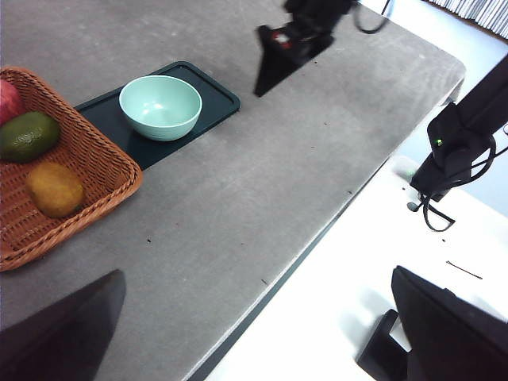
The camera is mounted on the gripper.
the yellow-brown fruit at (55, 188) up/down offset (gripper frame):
7.5 cm down
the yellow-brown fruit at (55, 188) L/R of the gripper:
left
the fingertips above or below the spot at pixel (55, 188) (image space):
below
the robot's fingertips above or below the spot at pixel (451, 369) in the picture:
above
